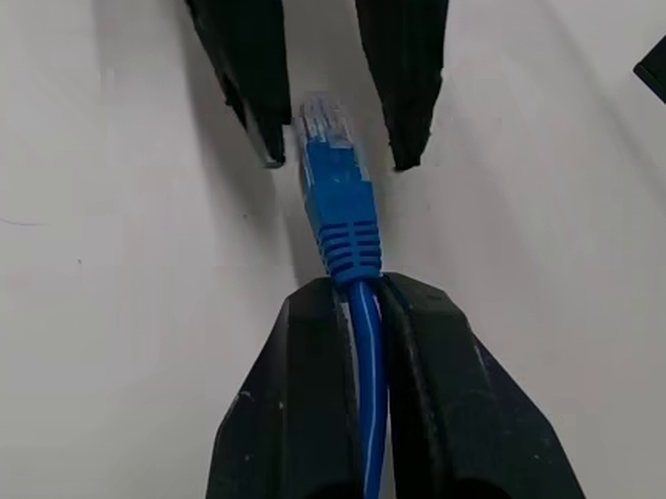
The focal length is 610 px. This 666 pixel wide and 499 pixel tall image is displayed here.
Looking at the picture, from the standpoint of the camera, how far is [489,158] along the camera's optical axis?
18.0 cm

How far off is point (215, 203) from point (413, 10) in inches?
2.41

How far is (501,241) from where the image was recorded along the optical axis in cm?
16.5

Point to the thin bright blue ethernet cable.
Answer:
[339,218]

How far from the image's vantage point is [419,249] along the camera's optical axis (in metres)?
0.154

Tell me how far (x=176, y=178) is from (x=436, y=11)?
69mm

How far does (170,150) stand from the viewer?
0.480ft

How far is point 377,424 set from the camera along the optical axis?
84mm

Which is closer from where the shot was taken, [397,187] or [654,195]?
[397,187]

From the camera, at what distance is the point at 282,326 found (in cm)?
7.9

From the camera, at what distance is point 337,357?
7.3cm

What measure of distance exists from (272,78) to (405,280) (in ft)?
0.156

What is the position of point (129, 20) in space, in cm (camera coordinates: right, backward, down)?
(-5.6, -16.2, -6.3)

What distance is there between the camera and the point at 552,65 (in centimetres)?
21.7

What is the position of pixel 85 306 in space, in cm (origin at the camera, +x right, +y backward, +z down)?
(-5.0, -12.1, 1.2)

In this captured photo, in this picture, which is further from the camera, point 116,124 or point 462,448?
point 116,124

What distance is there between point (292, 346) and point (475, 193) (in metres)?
0.109

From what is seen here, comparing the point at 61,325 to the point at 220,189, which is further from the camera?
the point at 220,189
